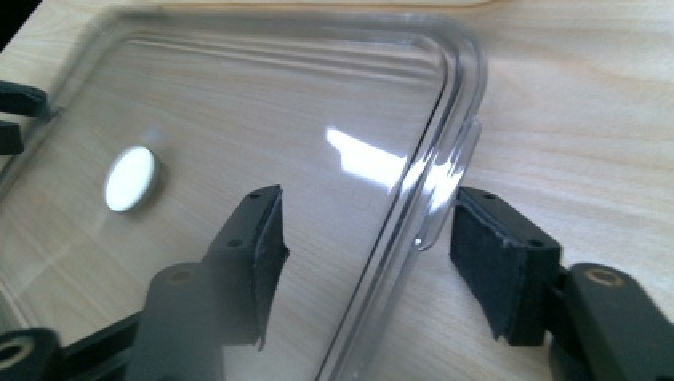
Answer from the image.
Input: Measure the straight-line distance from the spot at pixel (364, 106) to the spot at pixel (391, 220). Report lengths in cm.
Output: 5.2cm
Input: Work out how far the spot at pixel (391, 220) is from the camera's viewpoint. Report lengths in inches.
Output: 4.8in
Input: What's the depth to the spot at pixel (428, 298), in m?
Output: 0.107m
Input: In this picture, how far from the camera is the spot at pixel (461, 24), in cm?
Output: 14.2cm
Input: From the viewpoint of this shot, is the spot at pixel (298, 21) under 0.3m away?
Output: yes
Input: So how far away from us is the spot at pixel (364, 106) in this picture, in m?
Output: 0.146m
